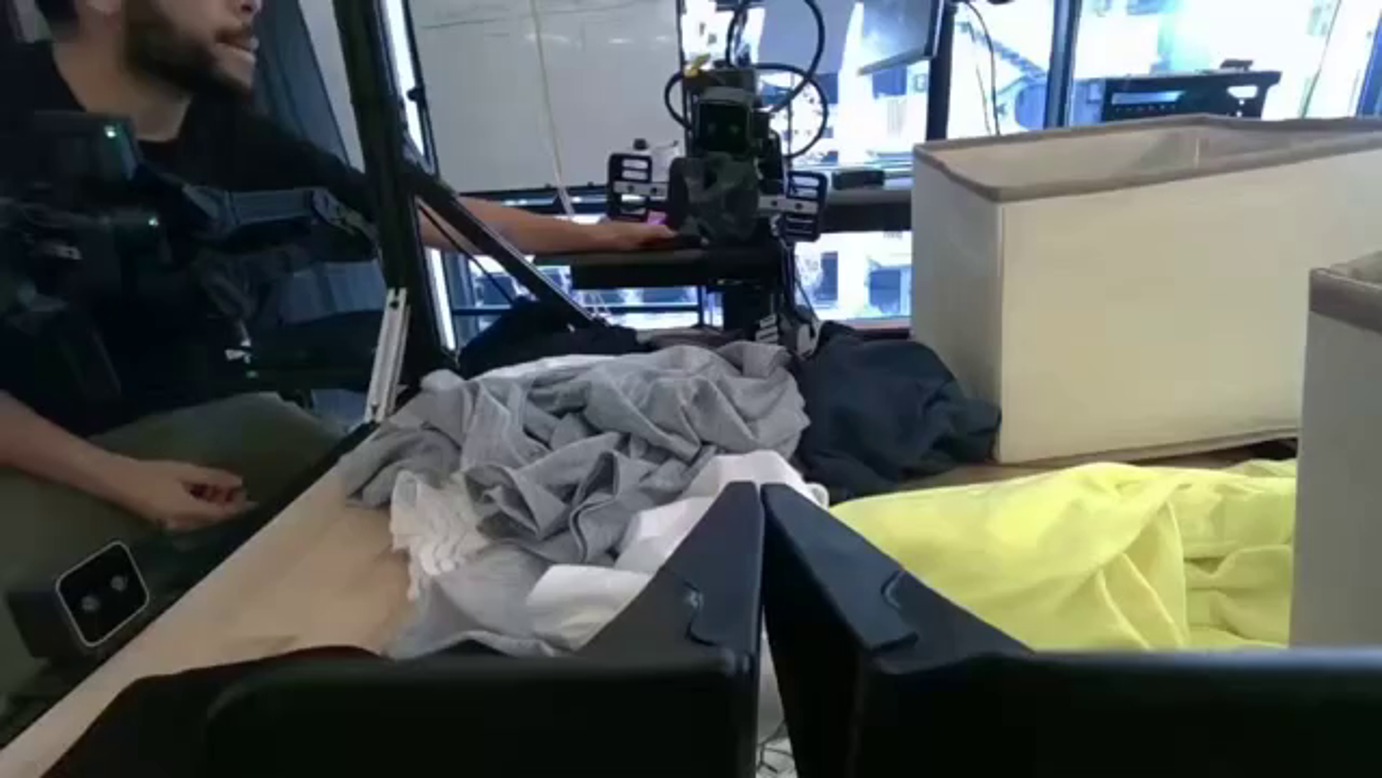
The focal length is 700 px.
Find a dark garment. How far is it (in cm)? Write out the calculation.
Position in the image: (899, 428)
Edges: (808, 412), (998, 412)
Size in pixels = 998 − 808 = 190 px
Real size ≈ 13.4 cm
Depth = focal length × real size ÷ size in pixels = 700 × 13.4 ÷ 190 = 49.4 cm
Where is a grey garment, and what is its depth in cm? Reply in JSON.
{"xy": [573, 446], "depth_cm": 42.0}
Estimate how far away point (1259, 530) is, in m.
0.36
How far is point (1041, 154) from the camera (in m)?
0.62
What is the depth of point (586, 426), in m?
0.46
